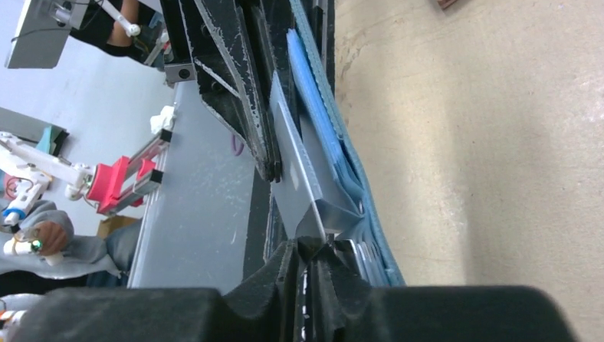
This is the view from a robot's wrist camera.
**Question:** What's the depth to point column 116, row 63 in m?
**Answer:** 2.855

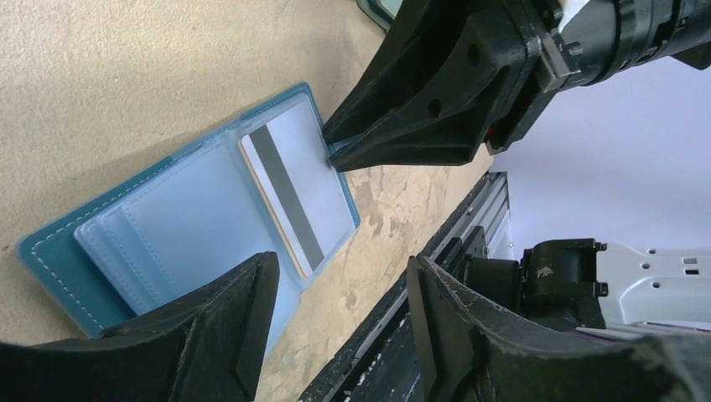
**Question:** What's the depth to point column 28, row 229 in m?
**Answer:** 0.112

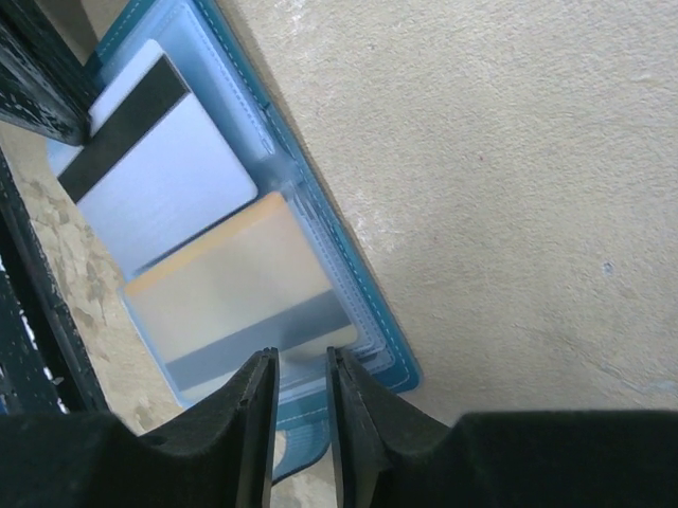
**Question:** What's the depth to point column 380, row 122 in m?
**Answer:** 0.135

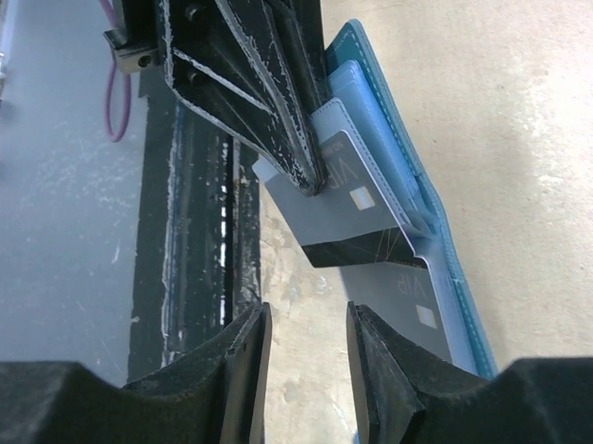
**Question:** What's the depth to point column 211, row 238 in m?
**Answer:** 0.348

